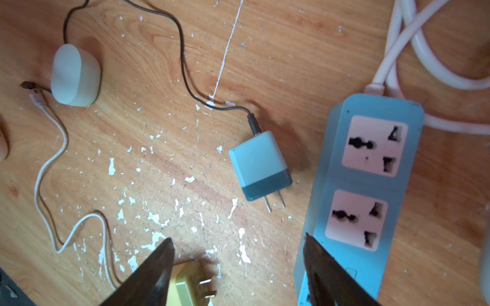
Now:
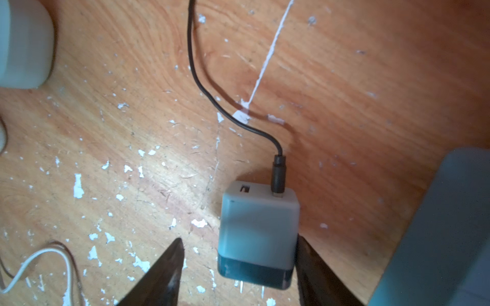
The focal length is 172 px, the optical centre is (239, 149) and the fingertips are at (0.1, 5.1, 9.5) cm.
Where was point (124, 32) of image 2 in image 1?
[140, 66]
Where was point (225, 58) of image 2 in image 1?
[198, 72]
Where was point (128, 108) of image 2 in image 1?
[143, 110]
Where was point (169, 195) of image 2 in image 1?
[170, 163]
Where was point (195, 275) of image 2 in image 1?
[189, 219]
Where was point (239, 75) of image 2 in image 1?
[206, 80]
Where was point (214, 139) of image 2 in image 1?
[195, 121]
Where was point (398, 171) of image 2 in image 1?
[305, 123]
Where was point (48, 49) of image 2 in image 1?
[97, 81]
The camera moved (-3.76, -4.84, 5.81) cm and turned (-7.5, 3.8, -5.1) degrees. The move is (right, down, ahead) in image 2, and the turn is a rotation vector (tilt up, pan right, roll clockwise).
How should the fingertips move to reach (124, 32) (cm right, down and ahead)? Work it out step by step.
In image 1: (140, 66)
Lens distortion: small, but non-square pixels can throw off triangulation
Depth ≈ 11.3 cm
Right of the camera ≈ -7.6 cm
Down from the camera ≈ -7.2 cm
From the fingertips = (right, down, depth) − fingertips = (-7.6, -7.2, 11.3) − (0.1, 5.1, 9.5) = (-7.7, -12.3, 1.8) cm
Between the fingers? no
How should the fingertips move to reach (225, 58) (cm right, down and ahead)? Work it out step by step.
In image 1: (198, 72)
Lens distortion: small
Corrected for the turn = (198, 72) rotated by (7.5, -3.8, 5.1) degrees = (191, 37)
Shift in x = 191 − 225 = -34 px
Pixels from centre = 191 − 239 = -48 px
Depth = (focal length × move right − pixels from centre × move ahead) ÷ shift = (172 × (-3.76) − (-48) × 5.81) ÷ (-34) = (-646.72 − (-278.88)) ÷ (-34) = -367.84 ÷ (-34) = 10.8 cm
Right of the camera ≈ -0.9 cm
Down from the camera ≈ -5.4 cm
From the fingertips = (right, down, depth) − fingertips = (-0.9, -5.4, 10.8) − (0.1, 5.1, 9.5) = (-1.0, -10.5, 1.3) cm
Between the fingers? no
